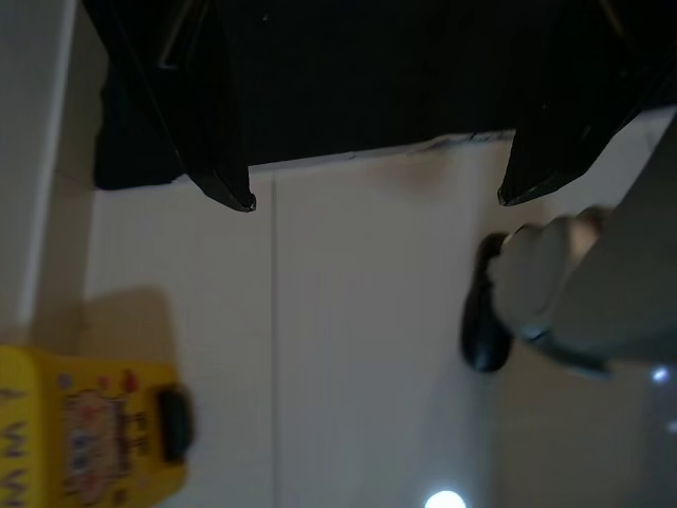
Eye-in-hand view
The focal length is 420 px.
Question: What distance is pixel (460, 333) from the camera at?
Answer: 55.2 cm

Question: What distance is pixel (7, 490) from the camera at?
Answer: 28.3 cm

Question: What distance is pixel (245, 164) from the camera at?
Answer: 10.7 cm

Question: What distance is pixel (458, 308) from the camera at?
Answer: 56.5 cm

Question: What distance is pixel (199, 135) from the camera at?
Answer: 7.6 cm

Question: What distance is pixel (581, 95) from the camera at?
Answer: 7.7 cm

